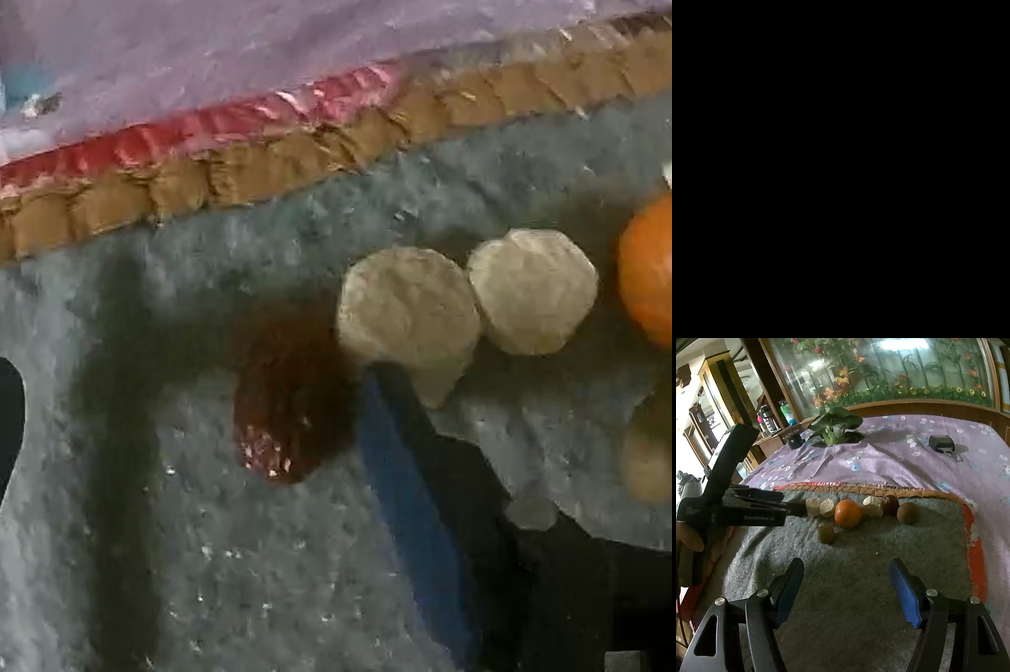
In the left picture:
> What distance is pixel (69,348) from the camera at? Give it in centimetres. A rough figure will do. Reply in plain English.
Estimated at 13 cm.
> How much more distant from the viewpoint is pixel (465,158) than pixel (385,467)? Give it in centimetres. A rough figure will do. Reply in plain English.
Close to 4 cm.
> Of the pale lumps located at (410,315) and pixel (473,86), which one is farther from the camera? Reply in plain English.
Pixel (473,86).
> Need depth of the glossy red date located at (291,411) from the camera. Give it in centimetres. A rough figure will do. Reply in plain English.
Maybe 13 cm.
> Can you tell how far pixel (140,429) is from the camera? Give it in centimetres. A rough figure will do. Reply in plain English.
Around 13 cm.
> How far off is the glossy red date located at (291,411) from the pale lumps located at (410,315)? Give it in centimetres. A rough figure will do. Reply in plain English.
approx 3 cm
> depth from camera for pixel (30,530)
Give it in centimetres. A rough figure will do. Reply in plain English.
I'd estimate 12 cm.
